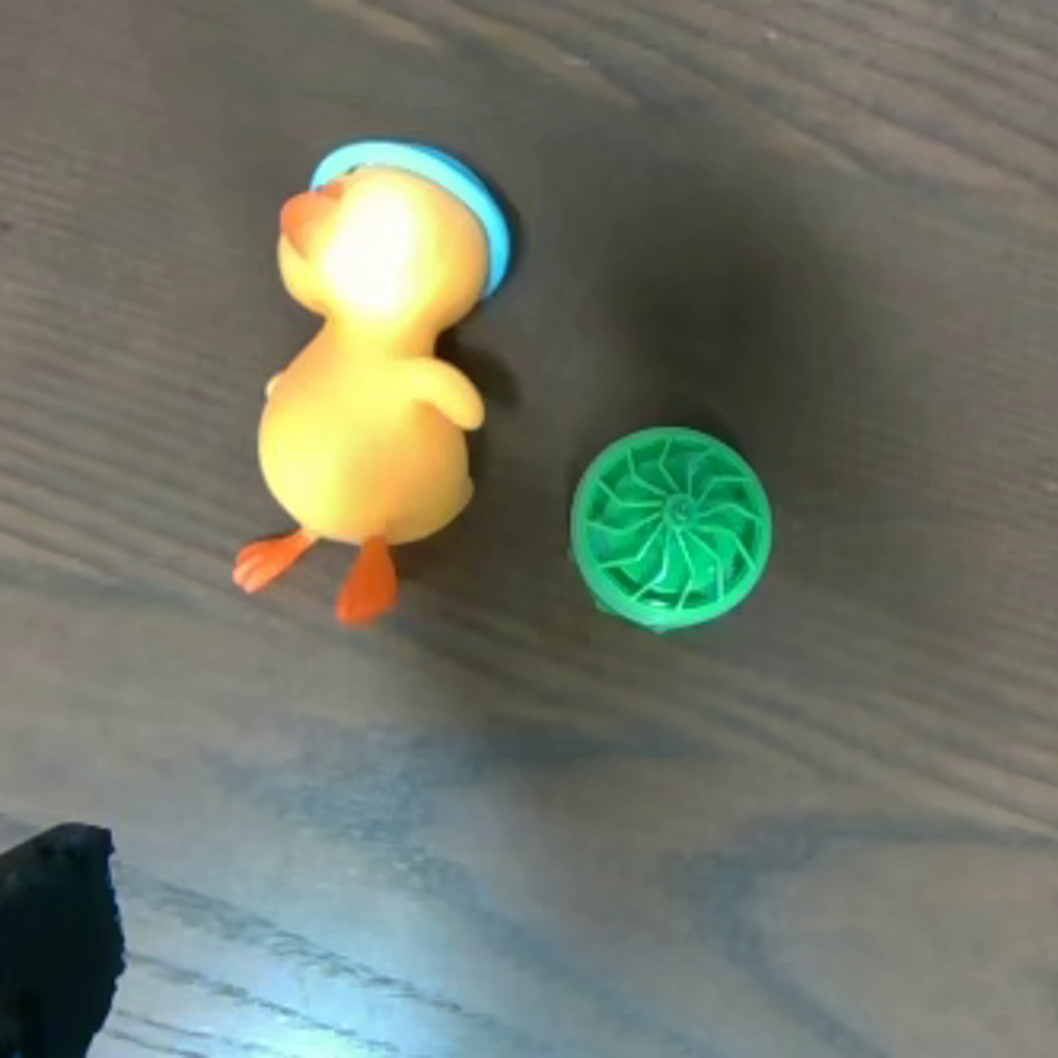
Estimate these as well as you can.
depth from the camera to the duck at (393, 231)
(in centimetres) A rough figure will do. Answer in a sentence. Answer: Seen from the camera, the duck at (393, 231) lies at a depth of 25cm.
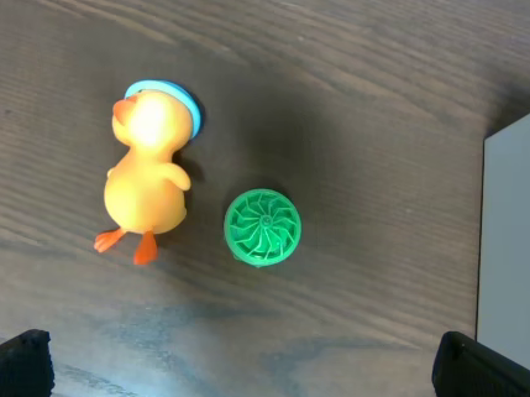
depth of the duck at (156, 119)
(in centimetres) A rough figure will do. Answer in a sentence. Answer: Seen from the camera, the duck at (156, 119) lies at a depth of 26cm.
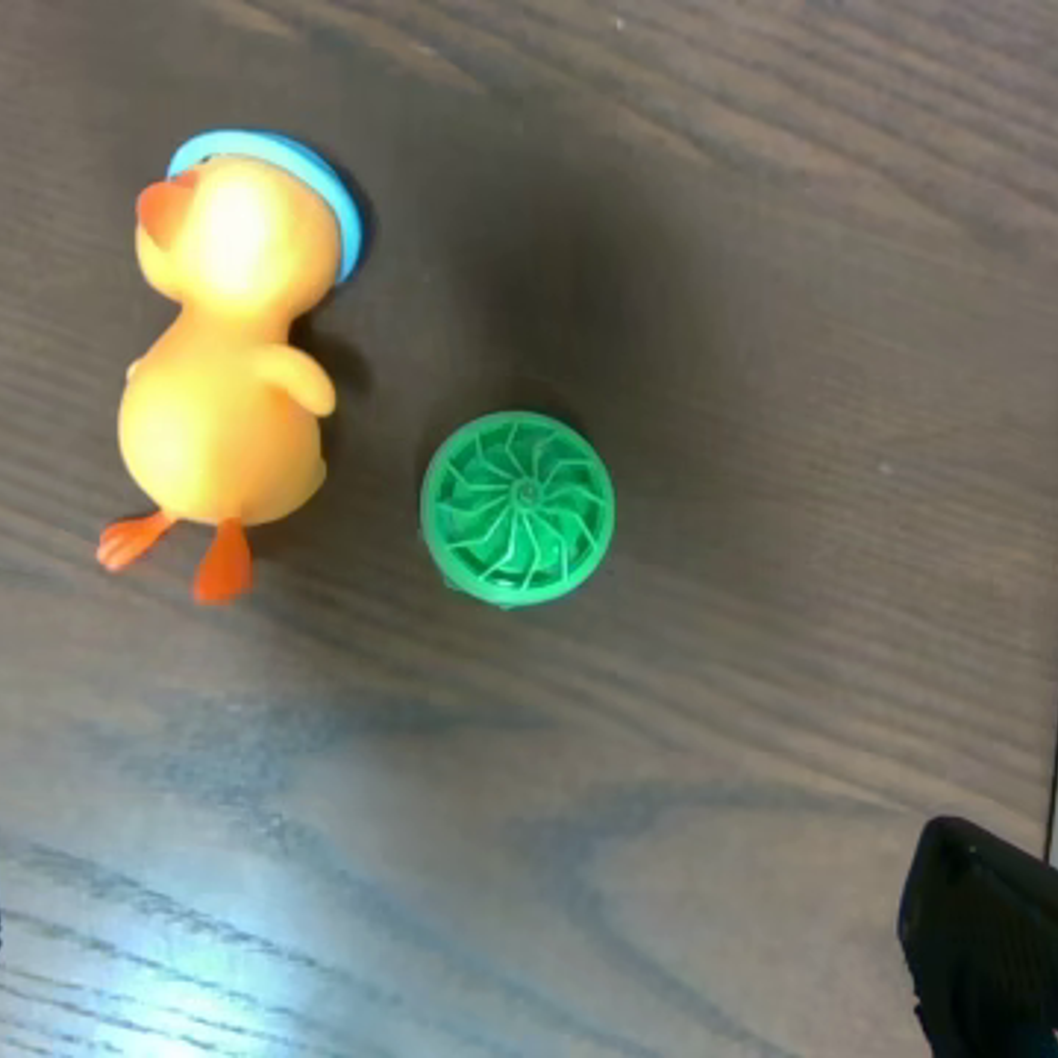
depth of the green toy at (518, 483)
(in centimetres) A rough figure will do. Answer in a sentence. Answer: Seen from the camera, the green toy at (518, 483) lies at a depth of 25cm.
